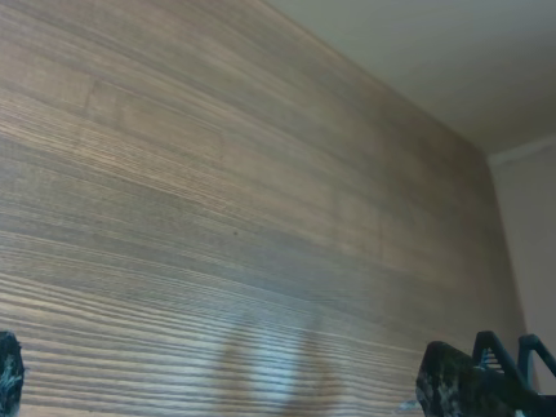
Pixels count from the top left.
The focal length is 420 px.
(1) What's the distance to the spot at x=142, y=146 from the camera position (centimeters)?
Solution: Roughly 43.9 centimeters.
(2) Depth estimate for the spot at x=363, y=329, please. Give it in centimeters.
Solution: Roughly 58.9 centimeters from the viewpoint.
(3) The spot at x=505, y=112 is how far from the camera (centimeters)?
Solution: 93.9 centimeters or so.
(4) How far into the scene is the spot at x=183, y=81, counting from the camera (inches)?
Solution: 19.9 inches or so.
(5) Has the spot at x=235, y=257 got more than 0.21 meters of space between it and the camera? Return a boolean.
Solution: true
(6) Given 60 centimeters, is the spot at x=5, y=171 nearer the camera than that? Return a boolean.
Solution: true
